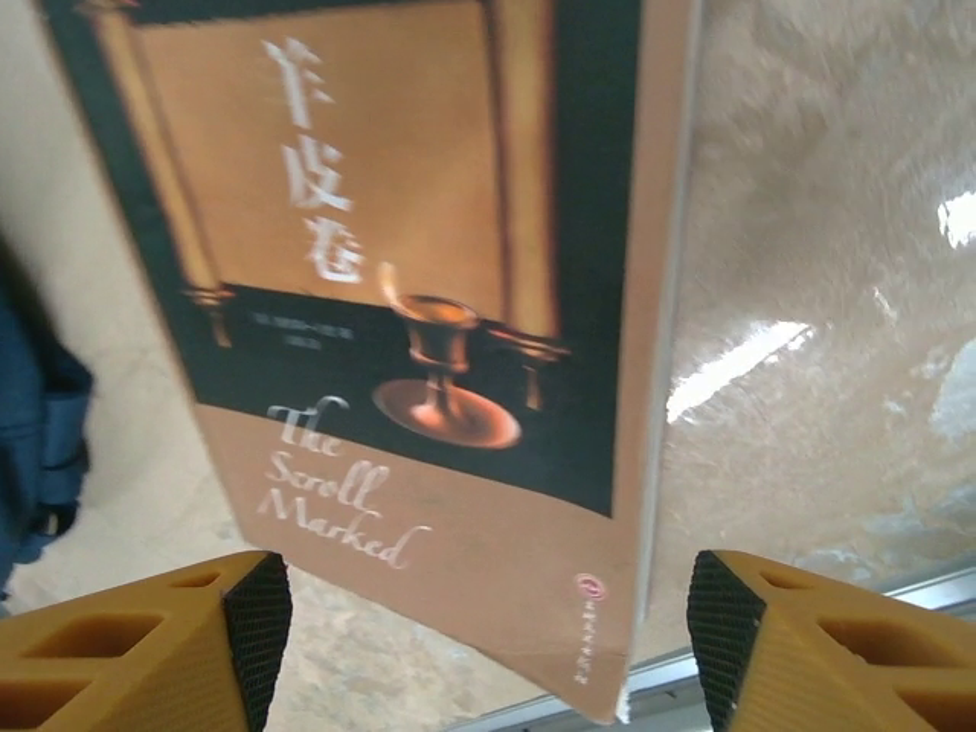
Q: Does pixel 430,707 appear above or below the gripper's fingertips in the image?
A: Below
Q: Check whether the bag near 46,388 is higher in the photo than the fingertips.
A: Yes
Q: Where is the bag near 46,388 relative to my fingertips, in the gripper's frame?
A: Left by 6.6 in, down by 1.5 in and forward by 5.0 in
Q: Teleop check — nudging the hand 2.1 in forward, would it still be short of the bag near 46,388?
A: Yes
